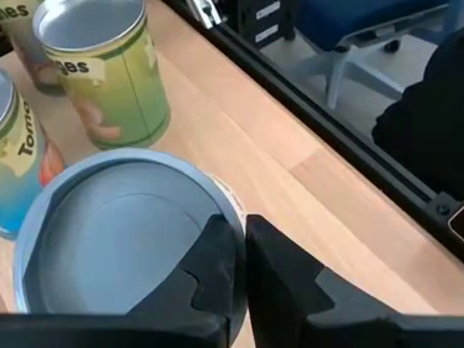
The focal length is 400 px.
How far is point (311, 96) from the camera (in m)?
0.367
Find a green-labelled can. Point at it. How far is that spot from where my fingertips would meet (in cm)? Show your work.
Where the fingertips would meet: at (235, 231), depth ≈ 11.0 cm
Green-labelled can: at (90, 19), depth ≈ 23.4 cm
Forward = object depth − fingertip depth = 23.4 − 11.0 = 12.4 cm
Right of the fingertips ≈ -7.3 cm
Down from the fingertips ≈ -10.1 cm
Total distance = √(forward² + right² + down²) = √(12.4² + (-7.3)² + (-10.1)²) = 17.6 cm
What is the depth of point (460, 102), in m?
0.553
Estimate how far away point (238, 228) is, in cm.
9.9
